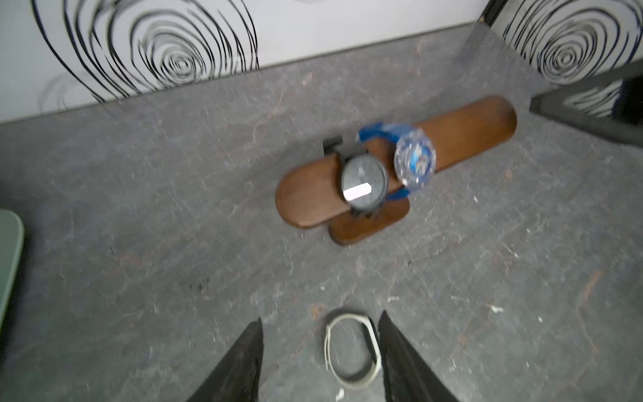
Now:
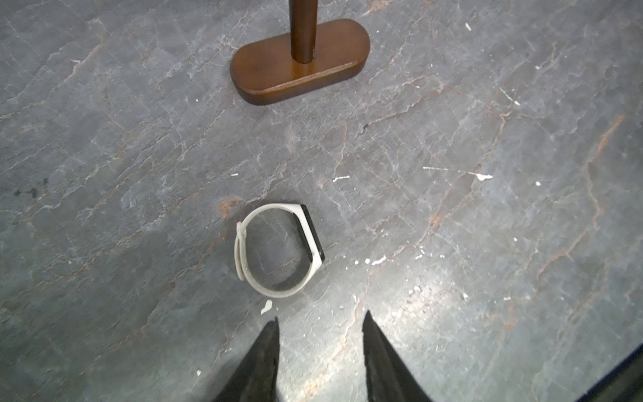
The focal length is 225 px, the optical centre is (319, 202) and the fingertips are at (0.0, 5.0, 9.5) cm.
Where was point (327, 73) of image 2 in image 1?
[383, 224]
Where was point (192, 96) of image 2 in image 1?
[299, 233]
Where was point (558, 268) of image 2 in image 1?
[567, 396]
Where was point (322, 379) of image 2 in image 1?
out of view
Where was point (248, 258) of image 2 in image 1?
[330, 354]
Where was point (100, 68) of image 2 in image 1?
[248, 211]
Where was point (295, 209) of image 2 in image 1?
[365, 321]
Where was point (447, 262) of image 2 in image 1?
[474, 377]
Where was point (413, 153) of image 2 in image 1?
[443, 286]
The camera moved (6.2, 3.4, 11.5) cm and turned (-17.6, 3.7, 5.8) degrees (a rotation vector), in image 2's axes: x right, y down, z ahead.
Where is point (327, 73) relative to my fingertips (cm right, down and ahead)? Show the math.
Match in image 1: (383, 224)
Lens distortion: small, but non-square pixels can throw off triangulation
Depth: about 19.7 cm
Right of the camera: about 0.6 cm
Down from the camera: about -10.6 cm
From the fingertips = (right, down, depth) - fingertips = (0.6, -10.6, 19.7) - (0.0, 5.0, 9.5) = (0.6, -15.6, 10.2) cm
Between the fingers? no
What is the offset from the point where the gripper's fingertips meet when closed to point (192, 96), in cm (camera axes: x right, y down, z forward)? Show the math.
Match in image 1: (299, 233)
Lens distortion: small
Corrected for the turn = (299, 233) rotated by (17.6, -3.7, -5.8) degrees = (284, 166)
Shift in x = 284 - 192 = 92 px
Pixels from centre = 284 - 319 = -35 px
Depth = (focal length * move right - pixels from centre * move ahead) / shift = (225 * 6.2 - (-35) * 11.5) / 92 = (1395 - (-402.5)) / 92 = 1797.5 / 92 = 19.5 cm
Right of the camera: about -11.0 cm
Down from the camera: about -8.7 cm
From the fingertips = (right, down, depth) - fingertips = (-11.0, -8.7, 19.5) - (0.0, 5.0, 9.5) = (-11.0, -13.7, 10.0) cm
Between the fingers? no
